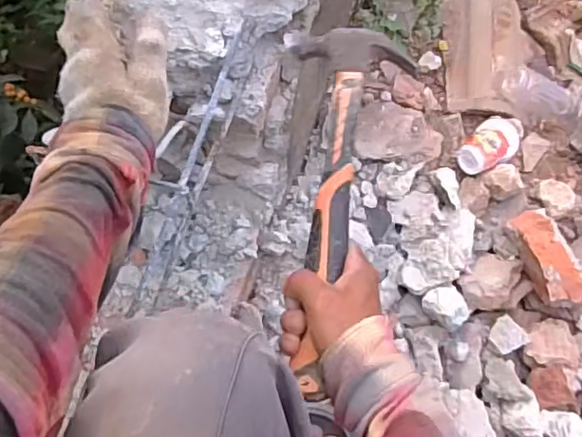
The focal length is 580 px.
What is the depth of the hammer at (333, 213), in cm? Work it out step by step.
Edge pixels: (319, 36), (322, 400)
Actual span across the line of sight ≈ 30.1 cm
Span in the image = √((322 − 319)² + (400 − 36)²) = 364 px
Depth = focal length × actual span ÷ span in the image = 580 × 30.1 ÷ 364 = 48.0 cm
